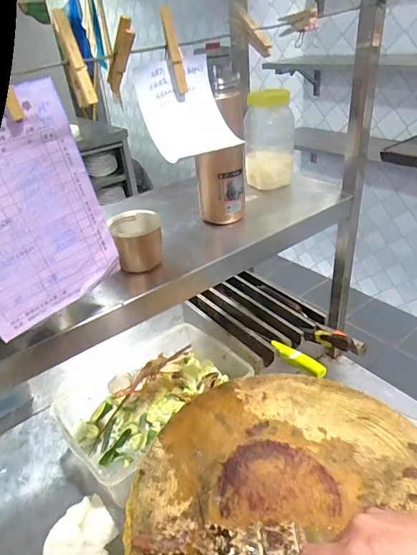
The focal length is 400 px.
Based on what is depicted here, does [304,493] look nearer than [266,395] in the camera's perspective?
Yes

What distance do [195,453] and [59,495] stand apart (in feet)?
0.90

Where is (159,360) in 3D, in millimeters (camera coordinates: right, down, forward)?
(-101, 171, 823)

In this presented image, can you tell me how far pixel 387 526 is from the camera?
0.32 metres

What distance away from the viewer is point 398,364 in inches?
71.71

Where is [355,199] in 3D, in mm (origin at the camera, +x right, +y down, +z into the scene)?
(243, -130, 665)

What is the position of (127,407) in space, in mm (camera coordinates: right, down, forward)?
(-150, 242, 745)

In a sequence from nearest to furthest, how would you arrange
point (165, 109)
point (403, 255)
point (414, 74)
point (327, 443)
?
point (165, 109) → point (327, 443) → point (414, 74) → point (403, 255)

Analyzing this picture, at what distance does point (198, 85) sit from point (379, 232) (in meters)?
1.79

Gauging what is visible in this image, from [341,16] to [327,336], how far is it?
5.409 ft

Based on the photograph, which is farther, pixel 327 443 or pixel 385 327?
pixel 385 327

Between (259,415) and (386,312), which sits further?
(386,312)

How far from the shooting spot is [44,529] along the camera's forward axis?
609 mm

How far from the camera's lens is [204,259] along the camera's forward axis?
0.59 m

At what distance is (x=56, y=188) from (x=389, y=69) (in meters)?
1.49

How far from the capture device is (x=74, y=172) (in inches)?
13.90

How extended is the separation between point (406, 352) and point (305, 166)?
1.07 m

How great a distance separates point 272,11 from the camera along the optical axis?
6.542ft

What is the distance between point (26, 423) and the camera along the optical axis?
0.78 meters

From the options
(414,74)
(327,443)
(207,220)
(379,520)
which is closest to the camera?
(379,520)

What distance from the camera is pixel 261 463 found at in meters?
0.53

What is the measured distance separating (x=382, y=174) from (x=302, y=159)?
0.47 m

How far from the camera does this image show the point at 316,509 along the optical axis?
0.47 metres
